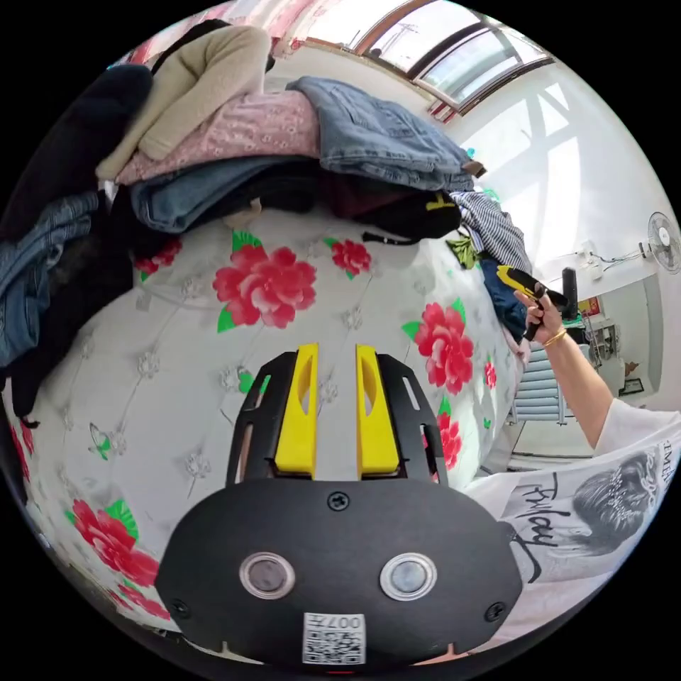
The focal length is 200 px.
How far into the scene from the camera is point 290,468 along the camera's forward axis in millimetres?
60

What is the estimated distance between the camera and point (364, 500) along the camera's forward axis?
46 mm

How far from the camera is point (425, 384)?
311 millimetres

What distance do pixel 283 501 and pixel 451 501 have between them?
4.9cm

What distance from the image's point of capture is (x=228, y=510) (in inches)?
1.55

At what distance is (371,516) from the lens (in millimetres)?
42

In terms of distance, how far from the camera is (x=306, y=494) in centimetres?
4.7

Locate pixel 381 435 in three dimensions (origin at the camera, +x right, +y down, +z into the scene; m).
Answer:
(0.015, 0.034, 0.071)

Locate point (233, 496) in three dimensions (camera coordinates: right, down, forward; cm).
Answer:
(-3.2, 4.4, 4.3)

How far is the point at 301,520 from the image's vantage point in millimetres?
41

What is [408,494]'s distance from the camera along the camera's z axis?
0.05 meters

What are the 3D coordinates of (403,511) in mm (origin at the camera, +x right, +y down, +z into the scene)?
(17, 46, 42)

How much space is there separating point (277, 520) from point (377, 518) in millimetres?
27

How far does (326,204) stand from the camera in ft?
1.05
